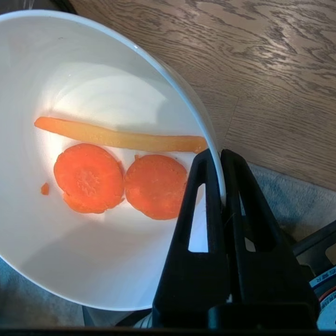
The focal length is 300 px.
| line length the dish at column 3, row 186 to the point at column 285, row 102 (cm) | 65.0 |
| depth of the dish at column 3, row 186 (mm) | 144 |
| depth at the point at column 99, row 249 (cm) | 15.4 |
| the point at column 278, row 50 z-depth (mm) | 646 |
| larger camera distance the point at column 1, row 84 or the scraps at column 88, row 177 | scraps at column 88, row 177 |
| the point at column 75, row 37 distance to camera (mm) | 117 |
